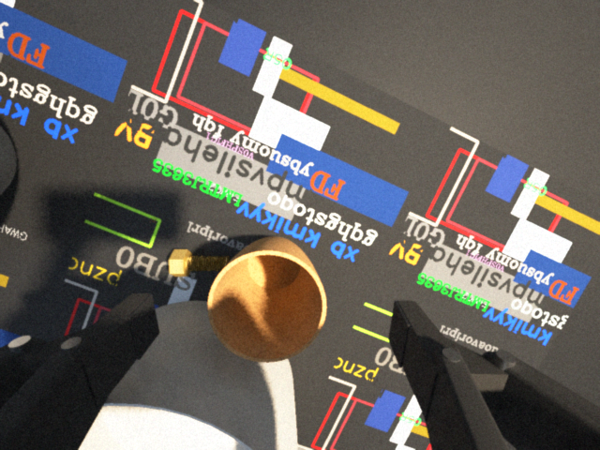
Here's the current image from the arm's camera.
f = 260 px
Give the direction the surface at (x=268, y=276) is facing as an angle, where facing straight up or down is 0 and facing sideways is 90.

~0 deg

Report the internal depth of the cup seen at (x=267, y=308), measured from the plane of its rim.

~2.5 inches

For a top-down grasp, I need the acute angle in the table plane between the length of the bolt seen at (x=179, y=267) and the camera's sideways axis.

~1 deg

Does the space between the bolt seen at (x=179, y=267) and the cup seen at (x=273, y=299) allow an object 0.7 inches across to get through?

no

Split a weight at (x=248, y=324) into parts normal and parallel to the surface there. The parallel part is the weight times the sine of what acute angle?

~87 deg

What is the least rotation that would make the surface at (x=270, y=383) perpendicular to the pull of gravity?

~89 deg

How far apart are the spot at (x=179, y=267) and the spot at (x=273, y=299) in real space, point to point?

~2.4 inches

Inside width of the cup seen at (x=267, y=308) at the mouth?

~1.8 inches

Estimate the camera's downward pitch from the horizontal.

~81 deg

